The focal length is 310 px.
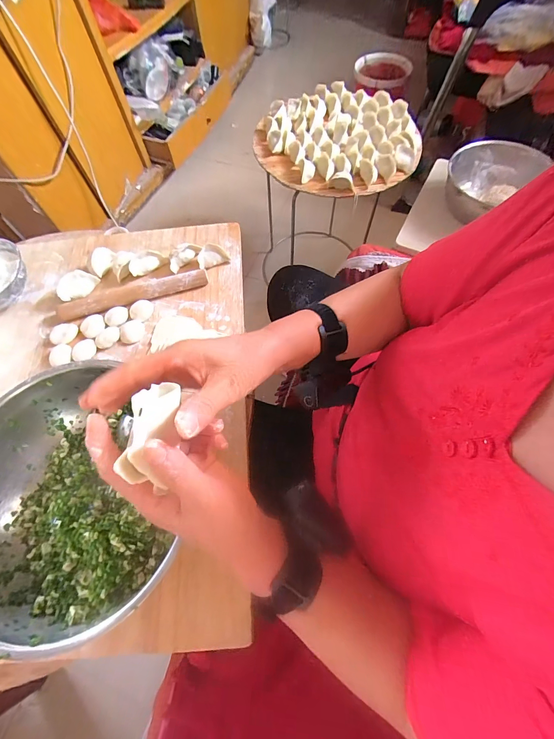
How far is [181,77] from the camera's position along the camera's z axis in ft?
4.479

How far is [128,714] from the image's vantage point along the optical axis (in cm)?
68.3

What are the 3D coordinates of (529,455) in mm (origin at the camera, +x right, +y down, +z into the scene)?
(147, 50, 181)

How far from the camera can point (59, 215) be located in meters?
1.044

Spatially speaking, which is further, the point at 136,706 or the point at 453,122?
the point at 453,122

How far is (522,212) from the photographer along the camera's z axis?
8.56 inches

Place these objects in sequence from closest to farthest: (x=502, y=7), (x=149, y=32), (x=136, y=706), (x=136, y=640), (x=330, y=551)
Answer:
(x=330, y=551) < (x=136, y=640) < (x=136, y=706) < (x=502, y=7) < (x=149, y=32)

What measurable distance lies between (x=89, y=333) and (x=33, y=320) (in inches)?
5.11

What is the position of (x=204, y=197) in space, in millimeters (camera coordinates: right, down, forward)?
(-361, -862, 1557)

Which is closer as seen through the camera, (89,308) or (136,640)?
(136,640)

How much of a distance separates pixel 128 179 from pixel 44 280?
3.253 ft

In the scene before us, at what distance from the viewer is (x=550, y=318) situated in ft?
0.601

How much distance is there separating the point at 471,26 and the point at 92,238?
117.6 cm

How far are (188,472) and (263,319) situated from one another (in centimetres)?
93.8

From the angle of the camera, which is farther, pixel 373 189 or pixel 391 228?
pixel 391 228

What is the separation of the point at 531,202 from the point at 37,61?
1.218 meters

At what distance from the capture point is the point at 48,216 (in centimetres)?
102.4

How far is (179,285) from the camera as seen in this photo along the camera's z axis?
0.522 meters

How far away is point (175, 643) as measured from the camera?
0.338 meters

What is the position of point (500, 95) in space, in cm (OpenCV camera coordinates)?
(68.9, -84.5, 96.0)

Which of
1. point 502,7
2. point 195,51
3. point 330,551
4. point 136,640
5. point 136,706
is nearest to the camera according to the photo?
point 330,551

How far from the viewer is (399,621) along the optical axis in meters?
0.246

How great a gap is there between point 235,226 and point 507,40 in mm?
1087
